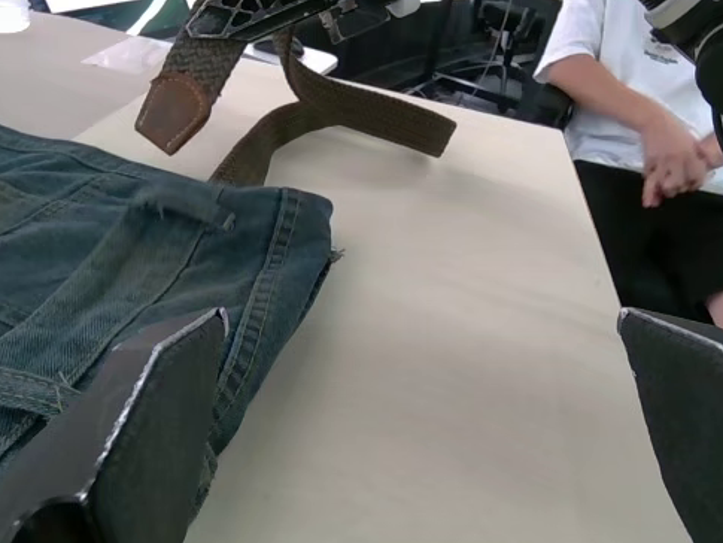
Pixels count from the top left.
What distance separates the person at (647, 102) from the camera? around 93.2 cm
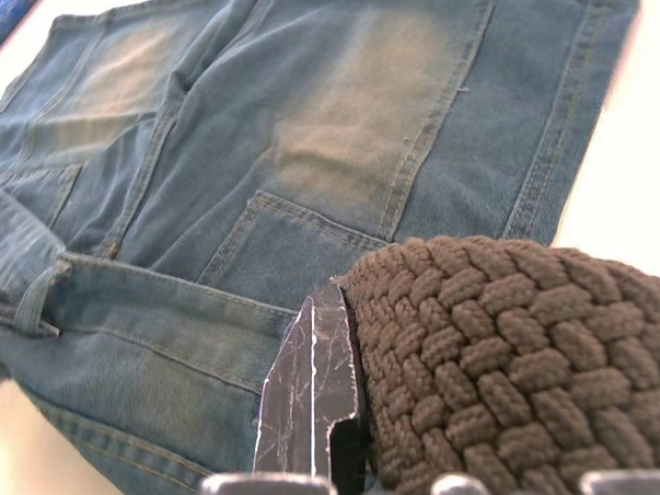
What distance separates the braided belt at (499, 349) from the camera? around 6.2 cm
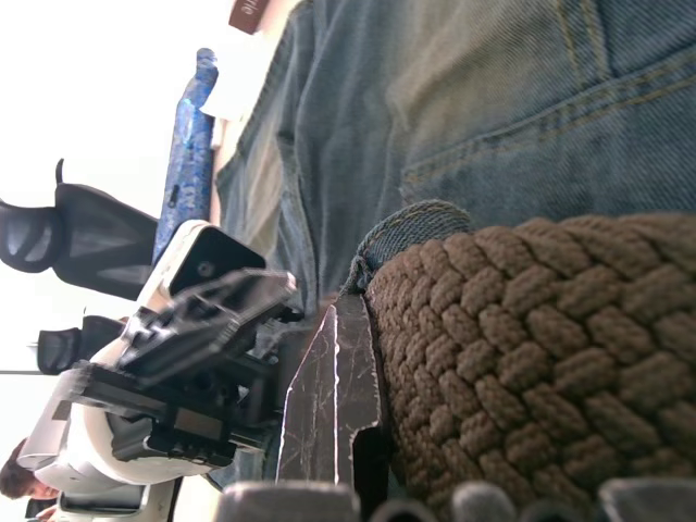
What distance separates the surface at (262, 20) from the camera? around 54.2 cm
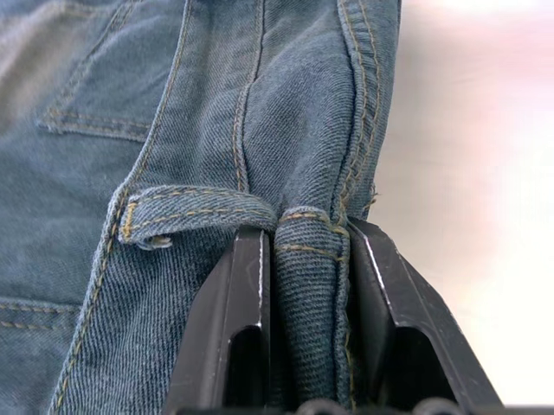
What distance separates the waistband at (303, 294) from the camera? around 7.1 cm
